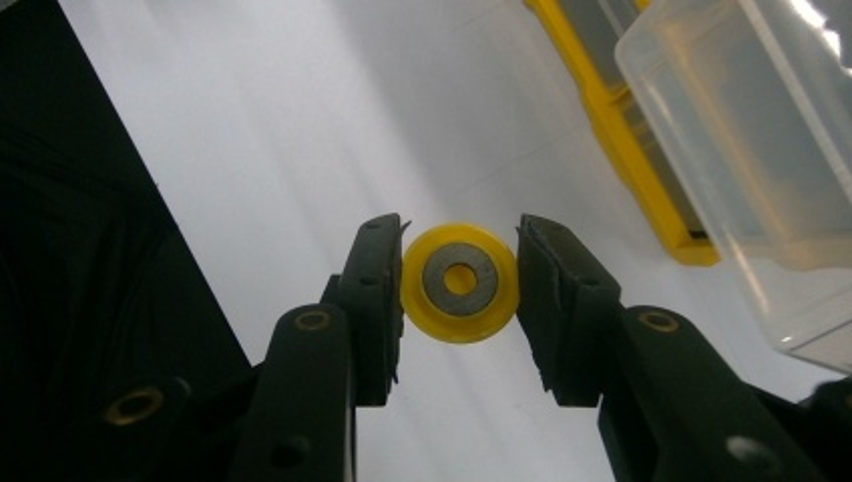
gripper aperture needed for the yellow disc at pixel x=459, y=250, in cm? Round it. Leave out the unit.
2
